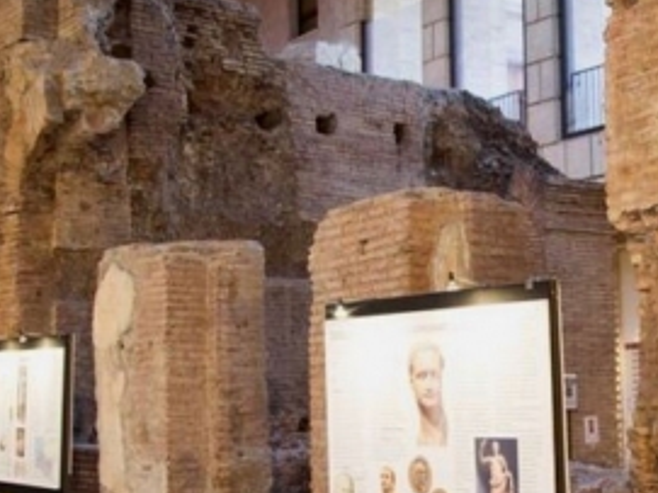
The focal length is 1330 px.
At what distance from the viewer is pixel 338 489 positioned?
6070 millimetres

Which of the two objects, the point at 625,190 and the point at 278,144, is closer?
the point at 625,190

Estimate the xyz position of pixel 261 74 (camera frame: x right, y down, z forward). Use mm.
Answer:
(-644, -1689, 13316)

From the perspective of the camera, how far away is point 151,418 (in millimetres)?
8458

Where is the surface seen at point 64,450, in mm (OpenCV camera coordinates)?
(-1715, 1345, 8995)

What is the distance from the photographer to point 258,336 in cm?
849

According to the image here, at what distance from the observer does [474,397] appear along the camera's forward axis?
5297mm

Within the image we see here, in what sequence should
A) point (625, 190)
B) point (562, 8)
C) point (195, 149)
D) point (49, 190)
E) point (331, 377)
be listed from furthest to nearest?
point (562, 8)
point (195, 149)
point (49, 190)
point (331, 377)
point (625, 190)

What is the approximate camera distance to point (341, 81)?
47.1 feet

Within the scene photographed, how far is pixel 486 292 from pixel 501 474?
72cm

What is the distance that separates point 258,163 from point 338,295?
21.7ft

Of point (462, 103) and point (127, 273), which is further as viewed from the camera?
point (462, 103)

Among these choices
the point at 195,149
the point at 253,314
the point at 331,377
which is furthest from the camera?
the point at 195,149

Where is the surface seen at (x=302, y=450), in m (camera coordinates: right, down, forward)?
(-0.24, 1.92, 12.56)

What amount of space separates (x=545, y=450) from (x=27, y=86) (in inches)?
250

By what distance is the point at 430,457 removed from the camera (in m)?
5.52

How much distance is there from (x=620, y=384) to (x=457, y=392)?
1023 centimetres

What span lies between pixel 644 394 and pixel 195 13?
8567 millimetres

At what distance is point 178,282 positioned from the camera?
8383mm

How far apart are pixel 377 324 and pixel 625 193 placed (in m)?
1.39

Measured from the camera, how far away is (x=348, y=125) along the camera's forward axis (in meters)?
14.2

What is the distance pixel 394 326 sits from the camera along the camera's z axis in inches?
225

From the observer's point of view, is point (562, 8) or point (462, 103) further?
point (562, 8)
